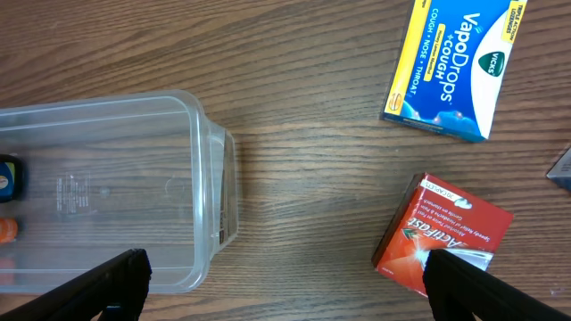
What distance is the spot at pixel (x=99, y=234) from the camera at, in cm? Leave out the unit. 31.0
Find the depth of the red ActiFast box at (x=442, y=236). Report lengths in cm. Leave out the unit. 22.1
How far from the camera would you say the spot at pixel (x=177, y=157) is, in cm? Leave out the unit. 29.9
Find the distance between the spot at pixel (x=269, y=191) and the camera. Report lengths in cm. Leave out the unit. 27.9
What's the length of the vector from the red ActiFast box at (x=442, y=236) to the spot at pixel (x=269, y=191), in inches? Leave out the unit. 5.9
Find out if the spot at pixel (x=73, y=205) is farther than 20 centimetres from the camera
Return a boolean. True
